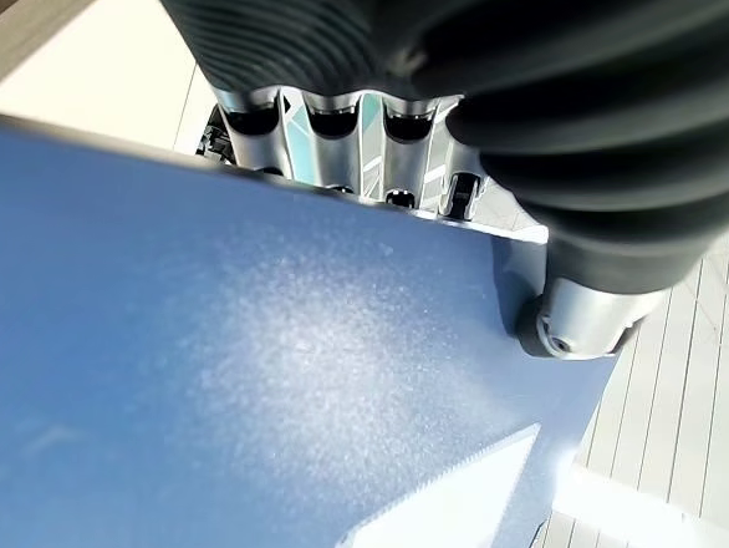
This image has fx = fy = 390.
distance from camera to the spot at x=427, y=304?
A: 41 mm
B: 86 mm
B
What is the depth value of the spot at x=365, y=533?
A: 58 mm
B: 173 mm
C: 100 mm
C
What's the camera depth reading for the spot at x=580, y=409?
A: 255 mm
B: 91 mm
C: 426 mm
D: 152 mm
D
Please tell me the depth of the spot at x=565, y=310 as seen from the camera.
A: 80 mm
B: 49 mm
A
More than 100 mm between the camera and the spot at x=380, y=250?
A: No
B: Yes
A
How far away from the viewer does the spot at x=567, y=207 sit?
A: 16 mm
B: 63 mm
C: 8 mm
D: 32 mm
B
